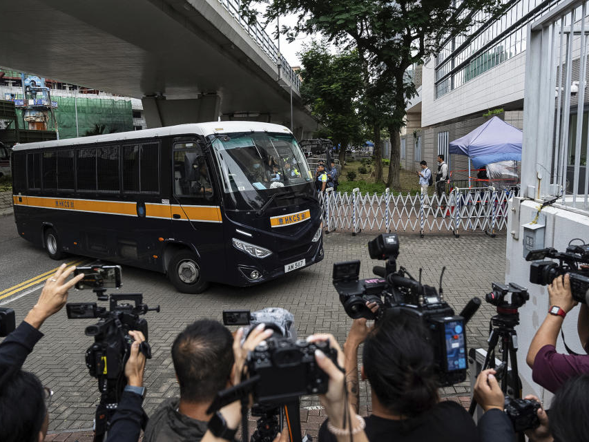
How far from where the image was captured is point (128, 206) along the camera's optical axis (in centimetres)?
877

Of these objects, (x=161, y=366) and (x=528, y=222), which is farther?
(x=161, y=366)

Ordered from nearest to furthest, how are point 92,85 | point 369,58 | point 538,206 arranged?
1. point 538,206
2. point 369,58
3. point 92,85

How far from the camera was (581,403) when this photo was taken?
1.71 meters

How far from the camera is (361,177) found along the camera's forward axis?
35.8 m

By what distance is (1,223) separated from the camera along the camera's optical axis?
1764 centimetres

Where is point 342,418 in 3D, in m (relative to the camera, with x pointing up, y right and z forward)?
(-0.65, 0.16, 1.56)

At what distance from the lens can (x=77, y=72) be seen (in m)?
20.0

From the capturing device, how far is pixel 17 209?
12.2 metres

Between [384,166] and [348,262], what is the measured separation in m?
48.7

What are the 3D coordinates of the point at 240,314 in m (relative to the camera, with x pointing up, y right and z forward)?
(-0.48, -0.28, 2.42)

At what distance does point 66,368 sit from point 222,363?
172 inches

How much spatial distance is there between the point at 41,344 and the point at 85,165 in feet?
14.8

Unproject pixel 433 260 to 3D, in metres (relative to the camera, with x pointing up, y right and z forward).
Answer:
(-0.85, 3.02, 10.31)

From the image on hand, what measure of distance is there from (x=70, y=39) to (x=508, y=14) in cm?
2059

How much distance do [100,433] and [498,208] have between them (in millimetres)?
12243

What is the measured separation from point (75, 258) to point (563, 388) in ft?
38.2

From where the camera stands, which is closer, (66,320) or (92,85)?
(66,320)

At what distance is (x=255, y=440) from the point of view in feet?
8.31

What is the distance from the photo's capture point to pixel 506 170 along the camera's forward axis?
599 inches

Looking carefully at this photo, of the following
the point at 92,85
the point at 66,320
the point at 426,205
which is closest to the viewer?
the point at 66,320

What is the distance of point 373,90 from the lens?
20.1m
